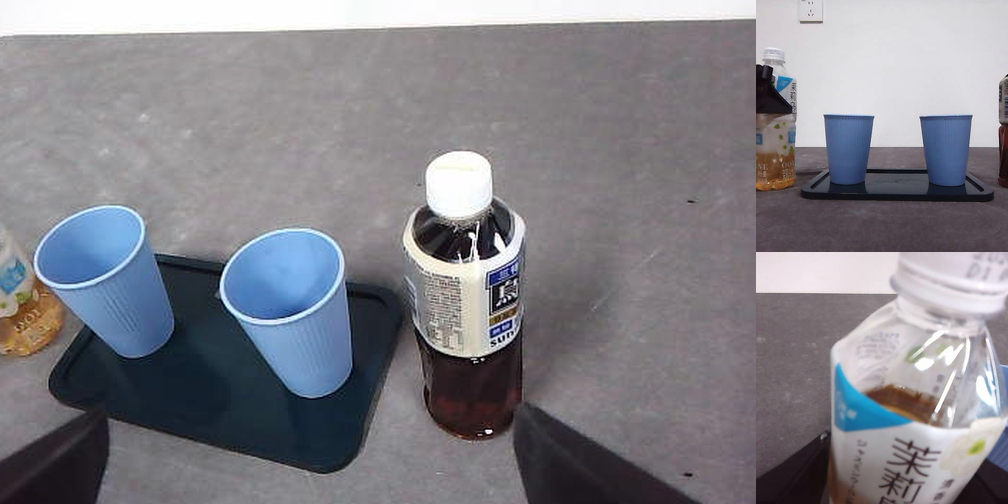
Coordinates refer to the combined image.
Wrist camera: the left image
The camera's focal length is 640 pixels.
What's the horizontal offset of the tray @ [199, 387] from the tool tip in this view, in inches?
left by 3.4 inches
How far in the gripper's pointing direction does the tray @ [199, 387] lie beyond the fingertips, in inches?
roughly 12.9 inches
